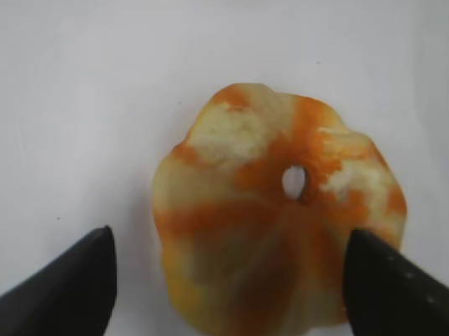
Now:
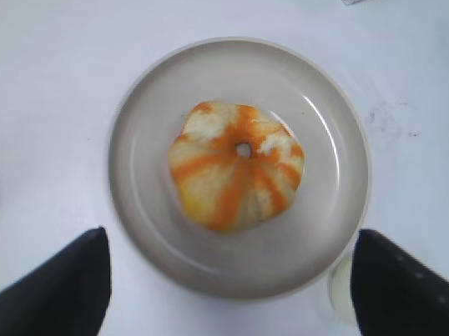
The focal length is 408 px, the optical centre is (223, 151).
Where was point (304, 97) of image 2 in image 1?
out of view
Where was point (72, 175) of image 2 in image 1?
out of view
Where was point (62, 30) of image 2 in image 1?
out of view
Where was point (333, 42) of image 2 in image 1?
out of view
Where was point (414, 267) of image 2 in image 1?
on the gripper
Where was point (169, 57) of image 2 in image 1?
out of view
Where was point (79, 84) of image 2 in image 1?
out of view
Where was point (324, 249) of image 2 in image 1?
out of view
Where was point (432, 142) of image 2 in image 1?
out of view
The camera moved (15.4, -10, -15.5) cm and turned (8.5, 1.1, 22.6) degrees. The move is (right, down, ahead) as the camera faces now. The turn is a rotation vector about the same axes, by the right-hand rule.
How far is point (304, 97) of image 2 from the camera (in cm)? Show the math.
Same point in image 1: out of view, so can't triangulate
Depth by eye ≈ 35.7 cm
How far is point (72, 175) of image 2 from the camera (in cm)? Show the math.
Same point in image 1: out of view, so can't triangulate
Depth by eye ≈ 33.3 cm
